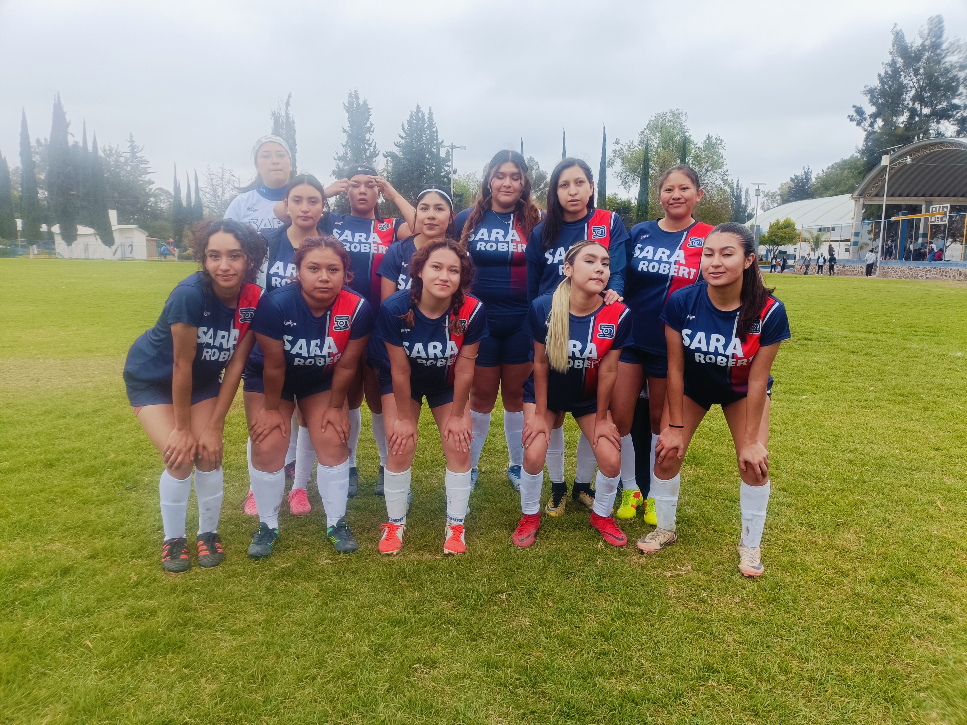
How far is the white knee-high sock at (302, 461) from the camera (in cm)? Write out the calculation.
Opposite edges: (307, 428), (302, 489)
True size ≈ 29.5 cm
Apparent size = √((307 - 302)² + (489 - 428)²) = 61 px
Focal length ≈ 700 px
Depth = focal length · true size / apparent size = 700 · 29.5 / 61 = 338.5 cm
